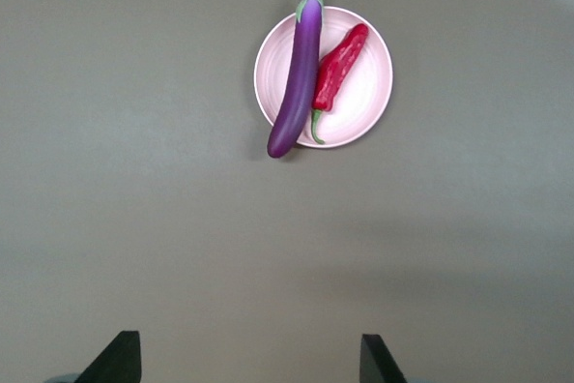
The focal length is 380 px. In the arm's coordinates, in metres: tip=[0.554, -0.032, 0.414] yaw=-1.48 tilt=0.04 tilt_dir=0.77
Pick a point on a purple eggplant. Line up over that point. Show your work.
Purple eggplant: pixel (296, 103)
Spot straight below the gripper: (274, 237)
Gap right in the image ~ 0.035 m
Gap up in the image ~ 0.190 m
Image right, in the arm's axes = (cos(yaw), sin(yaw)) = (cos(-1.48), sin(-1.48)) = (0.091, -0.996)
Image up, in the arm's axes = (-sin(yaw), cos(yaw)) = (0.996, 0.091)
Move = gap right * image right + gap up * image up = 0.035 * (0.091, -0.996) + 0.190 * (0.996, 0.091) = (0.192, -0.018) m
New position = tip + move = (0.554, -0.032) + (0.192, -0.018) = (0.746, -0.050) m
Length of the move = sqrt(0.192**2 + (-0.018)**2) = 0.193 m
Lined up to begin with (within 0.02 m)? 0.193 >= 0.02, so no
